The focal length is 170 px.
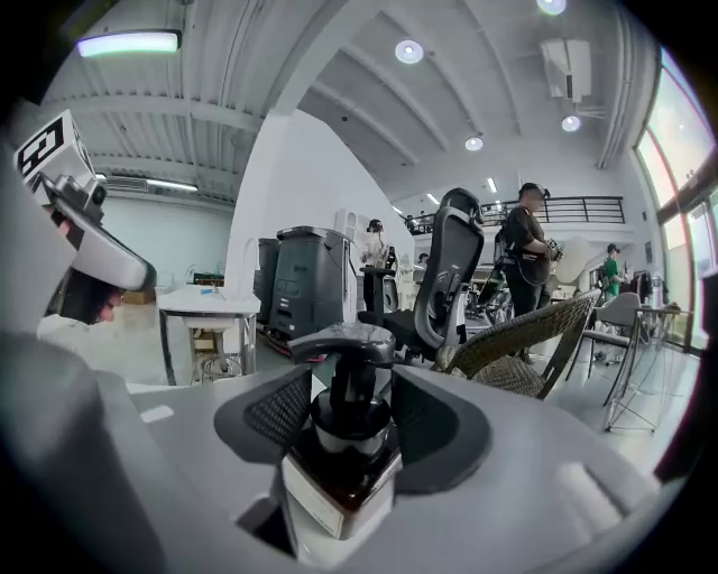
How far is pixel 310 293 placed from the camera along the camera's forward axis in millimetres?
1187

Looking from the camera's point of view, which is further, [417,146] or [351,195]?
[417,146]

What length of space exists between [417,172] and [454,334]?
697.2 centimetres

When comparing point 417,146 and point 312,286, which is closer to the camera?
point 312,286

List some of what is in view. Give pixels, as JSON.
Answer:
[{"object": "bottle", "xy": [342, 472]}]

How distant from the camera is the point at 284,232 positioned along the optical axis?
4.180 feet

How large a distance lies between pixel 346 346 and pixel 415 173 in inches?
294.00

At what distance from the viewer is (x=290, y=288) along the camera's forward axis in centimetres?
125.4

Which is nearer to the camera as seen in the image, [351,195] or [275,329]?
[275,329]

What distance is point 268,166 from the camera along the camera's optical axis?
127.1cm

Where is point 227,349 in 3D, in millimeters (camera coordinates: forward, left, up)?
(1177, 1079, -550)

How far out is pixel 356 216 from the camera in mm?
2805

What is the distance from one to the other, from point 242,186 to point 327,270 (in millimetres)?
1037

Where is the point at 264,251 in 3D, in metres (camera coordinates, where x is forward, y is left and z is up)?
(1.562, 0.912, 0.321)

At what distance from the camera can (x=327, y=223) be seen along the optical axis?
8.642 ft

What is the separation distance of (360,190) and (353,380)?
3520 millimetres

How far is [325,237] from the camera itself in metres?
1.24

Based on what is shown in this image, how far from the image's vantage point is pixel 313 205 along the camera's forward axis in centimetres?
243.2
